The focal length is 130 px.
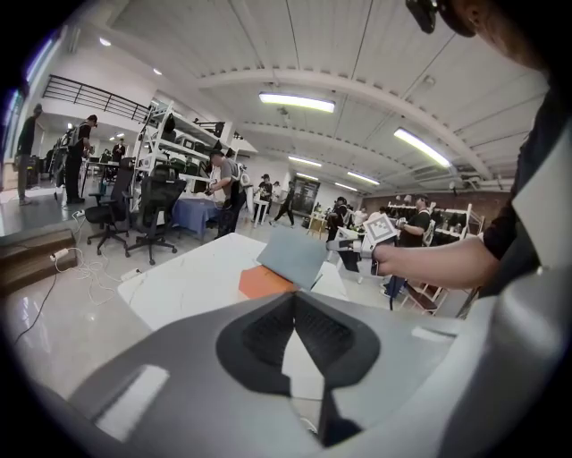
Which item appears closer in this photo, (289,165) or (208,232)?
(208,232)

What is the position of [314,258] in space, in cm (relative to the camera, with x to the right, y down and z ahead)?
(8.0, 9.5, 41.4)

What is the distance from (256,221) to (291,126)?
106.50 inches

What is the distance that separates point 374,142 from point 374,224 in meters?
3.429

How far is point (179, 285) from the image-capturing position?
319mm

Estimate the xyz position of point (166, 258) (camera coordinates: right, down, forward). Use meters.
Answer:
(-1.519, 0.378, 1.322)

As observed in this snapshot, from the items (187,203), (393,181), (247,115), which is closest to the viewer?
(187,203)

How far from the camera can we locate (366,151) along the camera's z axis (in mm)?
2966

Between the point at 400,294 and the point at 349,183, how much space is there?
4000 millimetres

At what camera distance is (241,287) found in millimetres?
399

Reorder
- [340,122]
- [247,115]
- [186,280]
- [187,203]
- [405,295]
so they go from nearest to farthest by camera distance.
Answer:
[186,280]
[187,203]
[405,295]
[340,122]
[247,115]

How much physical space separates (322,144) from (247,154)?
329.7cm

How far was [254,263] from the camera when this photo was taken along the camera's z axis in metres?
0.592

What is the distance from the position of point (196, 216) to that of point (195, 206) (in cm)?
14.9

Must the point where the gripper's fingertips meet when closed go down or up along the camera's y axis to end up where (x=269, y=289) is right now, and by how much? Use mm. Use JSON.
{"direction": "down", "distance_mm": 118}

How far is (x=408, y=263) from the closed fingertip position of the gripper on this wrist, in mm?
301

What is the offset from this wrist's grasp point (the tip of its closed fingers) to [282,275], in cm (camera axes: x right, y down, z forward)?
(-2.7, 10.4, 31.4)

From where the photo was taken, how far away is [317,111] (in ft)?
6.981

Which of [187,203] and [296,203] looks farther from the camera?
[296,203]

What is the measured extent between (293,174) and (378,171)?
3.071 metres

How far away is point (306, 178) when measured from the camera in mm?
4928

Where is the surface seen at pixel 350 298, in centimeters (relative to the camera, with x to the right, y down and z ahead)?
(88.2, 100.3, 168.8)

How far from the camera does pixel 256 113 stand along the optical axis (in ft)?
8.738

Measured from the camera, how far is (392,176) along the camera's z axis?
11.865 ft

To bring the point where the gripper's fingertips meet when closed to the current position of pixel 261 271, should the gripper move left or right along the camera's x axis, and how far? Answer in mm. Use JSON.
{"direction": "left", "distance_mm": 97}

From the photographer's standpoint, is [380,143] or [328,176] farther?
[328,176]

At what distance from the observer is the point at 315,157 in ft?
15.454
